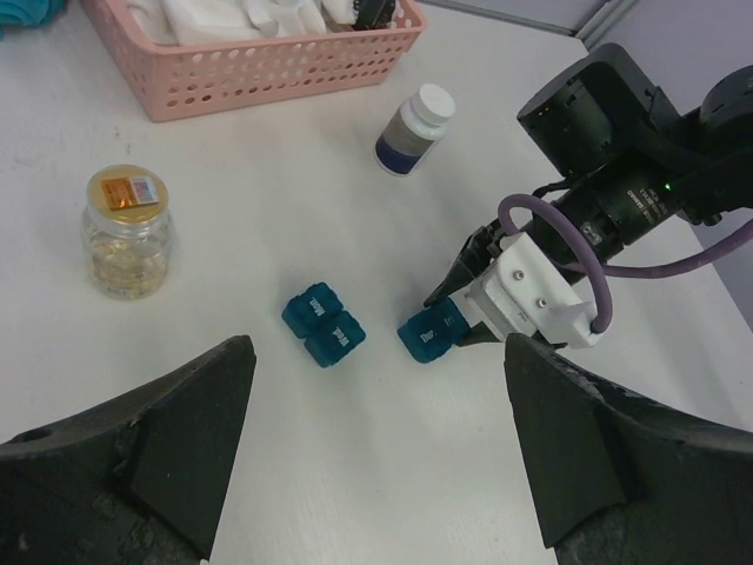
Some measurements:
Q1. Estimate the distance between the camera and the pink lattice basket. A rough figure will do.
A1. About 39 cm from the camera.

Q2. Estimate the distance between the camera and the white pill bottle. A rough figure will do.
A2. About 42 cm from the camera.

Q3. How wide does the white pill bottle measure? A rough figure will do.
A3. 5 cm

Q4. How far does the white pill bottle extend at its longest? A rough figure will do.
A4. 9 cm end to end.

